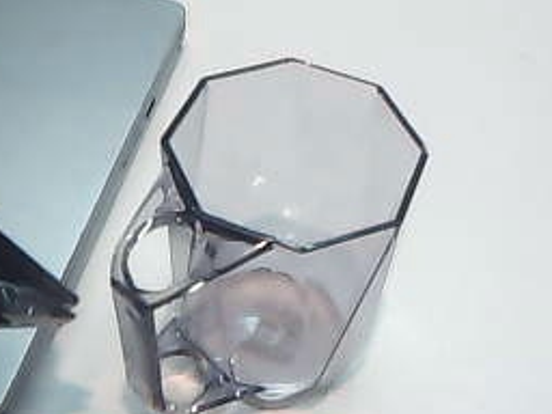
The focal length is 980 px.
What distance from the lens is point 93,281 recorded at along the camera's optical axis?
1.253 feet

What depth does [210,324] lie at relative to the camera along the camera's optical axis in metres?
0.321

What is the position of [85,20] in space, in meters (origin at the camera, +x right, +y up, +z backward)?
(-0.090, 0.088, -0.452)

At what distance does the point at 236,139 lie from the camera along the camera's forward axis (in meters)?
0.337

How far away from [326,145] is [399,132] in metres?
0.035

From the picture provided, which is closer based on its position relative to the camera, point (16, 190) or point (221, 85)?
point (221, 85)

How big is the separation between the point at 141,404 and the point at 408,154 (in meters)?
0.131

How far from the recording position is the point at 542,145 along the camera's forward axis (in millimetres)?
454

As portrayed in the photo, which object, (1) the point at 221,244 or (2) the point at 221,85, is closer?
(1) the point at 221,244

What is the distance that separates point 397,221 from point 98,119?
0.570 feet

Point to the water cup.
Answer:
(281, 229)

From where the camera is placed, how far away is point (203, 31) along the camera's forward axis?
48.5 centimetres

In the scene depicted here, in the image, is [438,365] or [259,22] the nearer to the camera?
[438,365]

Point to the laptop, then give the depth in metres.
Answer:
[72, 80], 0.424 metres

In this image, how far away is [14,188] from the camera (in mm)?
382

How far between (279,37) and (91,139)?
12.9 cm

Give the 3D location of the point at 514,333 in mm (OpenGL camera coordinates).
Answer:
(91, -48, -386)

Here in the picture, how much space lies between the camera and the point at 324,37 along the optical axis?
0.491 metres

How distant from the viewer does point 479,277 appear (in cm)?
40.3
